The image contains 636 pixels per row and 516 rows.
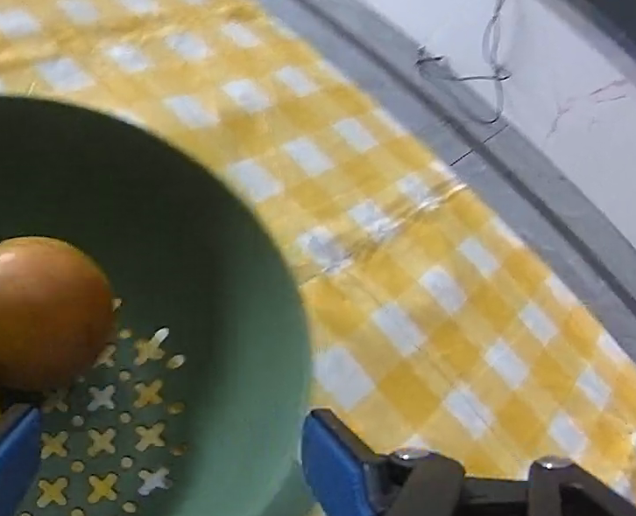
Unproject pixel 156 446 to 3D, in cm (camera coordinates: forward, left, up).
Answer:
(26.1, 6.6, -7.9)

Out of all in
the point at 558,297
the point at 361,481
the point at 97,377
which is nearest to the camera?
the point at 361,481

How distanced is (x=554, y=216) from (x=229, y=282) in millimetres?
1329

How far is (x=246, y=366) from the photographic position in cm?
25.2

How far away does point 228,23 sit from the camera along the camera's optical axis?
51.3 cm

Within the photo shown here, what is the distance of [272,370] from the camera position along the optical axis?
237 mm

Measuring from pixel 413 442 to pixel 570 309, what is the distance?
0.21 meters

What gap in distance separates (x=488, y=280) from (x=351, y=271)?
0.376ft

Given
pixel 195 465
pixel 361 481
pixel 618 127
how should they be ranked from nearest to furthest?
pixel 361 481, pixel 195 465, pixel 618 127

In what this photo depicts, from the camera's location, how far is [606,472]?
38.4 cm

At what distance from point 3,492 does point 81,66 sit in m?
0.36

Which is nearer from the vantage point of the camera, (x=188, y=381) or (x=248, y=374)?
(x=248, y=374)

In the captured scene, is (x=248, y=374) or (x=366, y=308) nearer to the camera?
(x=248, y=374)

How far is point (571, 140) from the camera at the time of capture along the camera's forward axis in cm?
154.5

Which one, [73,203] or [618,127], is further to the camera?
[618,127]

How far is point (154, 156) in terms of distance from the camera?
0.862ft

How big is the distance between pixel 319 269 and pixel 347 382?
0.07 meters

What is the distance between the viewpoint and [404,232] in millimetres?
435

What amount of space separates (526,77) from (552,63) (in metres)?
0.08

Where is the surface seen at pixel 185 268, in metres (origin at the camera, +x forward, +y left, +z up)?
(0.277, 0.056, -0.005)

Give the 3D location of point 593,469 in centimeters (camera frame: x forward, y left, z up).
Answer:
(38.0, -18.2, -13.1)

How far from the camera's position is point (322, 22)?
1.53m

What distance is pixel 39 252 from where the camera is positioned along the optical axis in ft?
0.76
